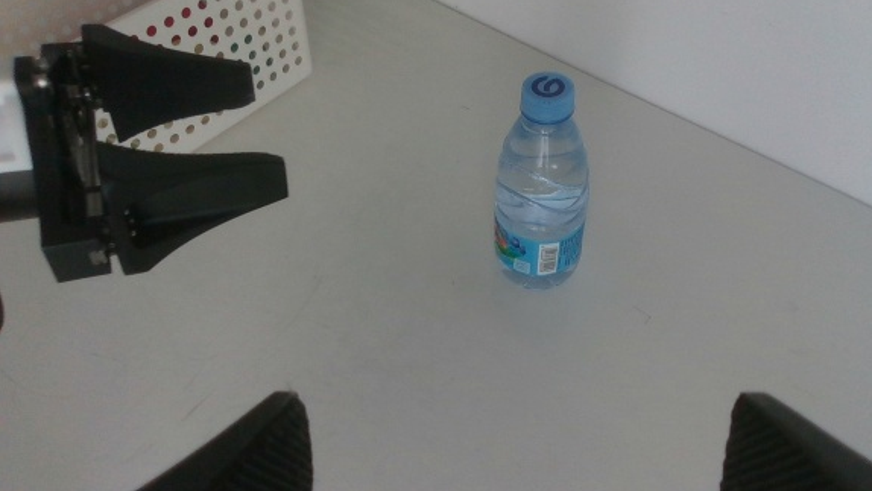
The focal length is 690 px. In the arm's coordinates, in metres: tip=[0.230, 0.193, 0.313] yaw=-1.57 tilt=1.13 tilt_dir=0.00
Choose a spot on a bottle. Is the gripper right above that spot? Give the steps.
Bottle: pixel (543, 169)
Where the gripper would land: below the picture
Gap right in the picture ≈ 0.029 m
Gap up in the picture ≈ 0.280 m
Picture right, in the arm's axes = (cos(yaw), sin(yaw)) = (cos(-1.57), sin(-1.57)) = (0.001, -1.000)
Picture up, in the arm's axes = (-sin(yaw), cos(yaw)) = (1.000, 0.001)
Move = gap right × picture right + gap up × picture up = 0.029 × (0.001, -1.000) + 0.280 × (1.000, 0.001) = (0.280, -0.029) m
Goal = tip + move = (0.230, 0.193) + (0.280, -0.029) = (0.510, 0.164) m
Length of the move = √(0.280² + (-0.029)²) = 0.281 m
Lined up (within 0.02 m)? 0.281 ≥ 0.02, so no
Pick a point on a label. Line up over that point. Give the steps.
Label: pixel (533, 257)
Where the gripper would land: below the picture
Gap right in the picture ≈ 0.026 m
Gap up in the picture ≈ 0.274 m
Picture right, in the arm's axes = (cos(yaw), sin(yaw)) = (cos(-1.57), sin(-1.57)) = (0.001, -1.000)
Picture up, in the arm's axes = (-sin(yaw), cos(yaw)) = (1.000, 0.001)
Move = gap right × picture right + gap up × picture up = 0.026 × (0.001, -1.000) + 0.274 × (1.000, 0.001) = (0.274, -0.026) m
Goal = tip + move = (0.230, 0.193) + (0.274, -0.026) = (0.504, 0.167) m
Length of the move = √(0.274² + (-0.026)²) = 0.275 m
Lined up already (within 0.02 m)? 0.275 ≥ 0.02, so no
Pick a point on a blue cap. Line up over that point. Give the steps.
Blue cap: pixel (547, 108)
Where the gripper would land: below the picture
Gap right in the picture ≈ 0.029 m
Gap up in the picture ≈ 0.284 m
Picture right, in the arm's axes = (cos(yaw), sin(yaw)) = (cos(-1.57), sin(-1.57)) = (0.001, -1.000)
Picture up, in the arm's axes = (-sin(yaw), cos(yaw)) = (1.000, 0.001)
Move = gap right × picture right + gap up × picture up = 0.029 × (0.001, -1.000) + 0.284 × (1.000, 0.001) = (0.284, -0.029) m
Goal = tip + move = (0.230, 0.193) + (0.284, -0.029) = (0.514, 0.164) m
Length of the move = √(0.284² + (-0.029)²) = 0.285 m
Lined up already (within 0.02 m)? 0.285 ≥ 0.02, so no
